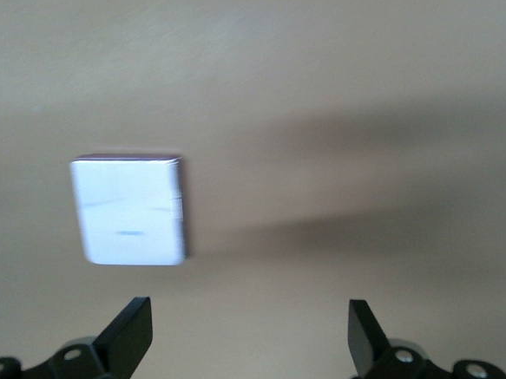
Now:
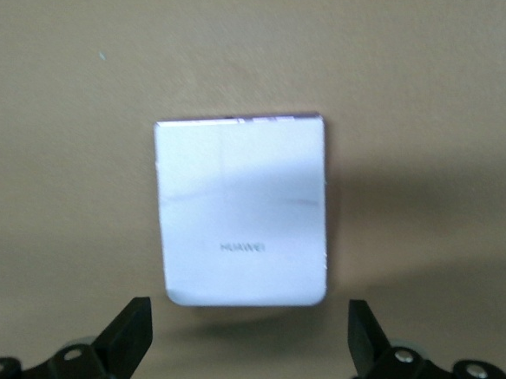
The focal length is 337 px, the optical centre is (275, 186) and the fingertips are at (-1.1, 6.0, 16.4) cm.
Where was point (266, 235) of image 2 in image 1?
[143, 227]
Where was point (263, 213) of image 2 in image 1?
[140, 215]
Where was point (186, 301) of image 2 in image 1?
[100, 262]
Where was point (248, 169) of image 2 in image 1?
[131, 190]
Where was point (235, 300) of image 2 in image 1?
[128, 262]
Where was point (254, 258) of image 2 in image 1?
[137, 240]
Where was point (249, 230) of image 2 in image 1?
[133, 224]
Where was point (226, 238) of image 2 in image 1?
[120, 228]
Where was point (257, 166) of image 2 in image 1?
[136, 188]
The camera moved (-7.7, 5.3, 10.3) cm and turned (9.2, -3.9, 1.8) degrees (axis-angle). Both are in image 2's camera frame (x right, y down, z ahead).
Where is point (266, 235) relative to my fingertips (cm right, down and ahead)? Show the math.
In image 1: (143, 227)
Lens distortion: small
With the camera's turn undone = (143, 227) rotated by (-9.2, 3.9, -1.8) degrees = (167, 286)
Shift in x = 167 - 266 = -99 px
Pixels from centre = 167 - 275 = -108 px
Depth = (focal length * move right - pixels from centre * move ahead) / shift = (337 * (-7.7) - (-108) * 10.3) / (-99) = (-2594.9 - (-1112.4)) / (-99) = -1482.5 / (-99) = 15.0 cm
Right of the camera = (x - centre x) * depth / focal length = (266 - 275) * 15.0 / 337 = -0.4 cm
Down from the camera = (y - centre y) * depth / focal length = (235 - 186) * 15.0 / 337 = 2.2 cm
Offset = (right, down, depth) - fingertips = (-0.4, 2.2, 15.0) - (-1.1, 6.0, 16.4) = (0.7, -3.8, -1.4) cm
Would the fingertips close on that exact spot? no
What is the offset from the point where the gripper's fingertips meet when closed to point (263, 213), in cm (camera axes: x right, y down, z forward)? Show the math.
In image 1: (140, 215)
Lens distortion: small
With the camera's turn undone = (140, 215) rotated by (-9.2, 3.9, -1.8) degrees = (164, 273)
Shift in x = 164 - 263 = -99 px
Pixels from centre = 164 - 275 = -111 px
Depth = (focal length * move right - pixels from centre * move ahead) / shift = (337 * (-7.7) - (-111) * 10.3) / (-99) = (-2594.9 - (-1143.3)) / (-99) = -1451.6 / (-99) = 14.7 cm
Right of the camera = (x - centre x) * depth / focal length = (263 - 275) * 14.7 / 337 = -0.5 cm
Down from the camera = (y - centre y) * depth / focal length = (213 - 186) * 14.7 / 337 = 1.2 cm
Offset = (right, down, depth) - fingertips = (-0.5, 1.2, 14.7) - (-1.1, 6.0, 16.4) = (0.6, -4.8, -1.7) cm
Would the fingertips close on that exact spot? no
